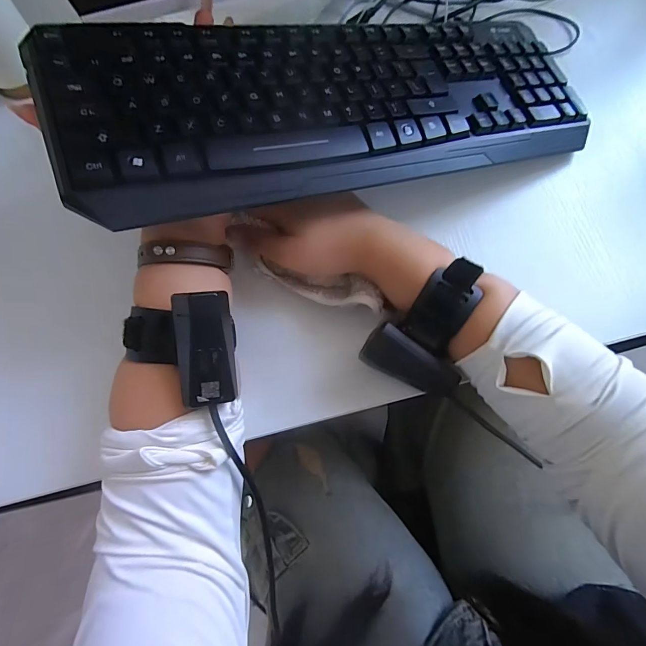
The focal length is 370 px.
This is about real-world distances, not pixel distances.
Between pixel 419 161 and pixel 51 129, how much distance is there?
0.785 feet

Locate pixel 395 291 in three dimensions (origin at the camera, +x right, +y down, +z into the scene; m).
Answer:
(0.054, -0.024, 0.279)

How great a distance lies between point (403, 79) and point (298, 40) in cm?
8.6

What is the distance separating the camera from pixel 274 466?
47.0 cm

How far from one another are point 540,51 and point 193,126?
34.4 cm

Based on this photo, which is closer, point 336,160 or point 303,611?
point 336,160

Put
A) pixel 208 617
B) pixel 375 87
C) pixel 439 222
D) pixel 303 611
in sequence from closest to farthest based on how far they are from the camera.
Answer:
1. pixel 208 617
2. pixel 375 87
3. pixel 303 611
4. pixel 439 222

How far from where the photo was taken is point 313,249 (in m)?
0.285

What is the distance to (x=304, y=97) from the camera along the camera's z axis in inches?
10.48

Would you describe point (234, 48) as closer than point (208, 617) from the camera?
No

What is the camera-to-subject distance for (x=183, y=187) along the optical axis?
22.6cm

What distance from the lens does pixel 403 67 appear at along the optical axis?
0.993 ft

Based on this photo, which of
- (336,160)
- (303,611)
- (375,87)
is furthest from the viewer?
(303,611)

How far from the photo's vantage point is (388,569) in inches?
15.91

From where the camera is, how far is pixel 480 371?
25.6 cm

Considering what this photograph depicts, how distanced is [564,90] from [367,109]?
0.686 ft

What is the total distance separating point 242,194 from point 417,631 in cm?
44.0

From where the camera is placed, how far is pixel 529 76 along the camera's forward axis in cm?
34.1

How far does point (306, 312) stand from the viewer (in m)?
0.345

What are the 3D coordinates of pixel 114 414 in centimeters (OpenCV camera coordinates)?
(-13.7, 6.0, 24.6)

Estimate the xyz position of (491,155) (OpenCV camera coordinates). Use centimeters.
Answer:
(14.0, -13.9, 31.1)

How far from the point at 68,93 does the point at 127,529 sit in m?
0.259

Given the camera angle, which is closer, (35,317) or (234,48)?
(234,48)
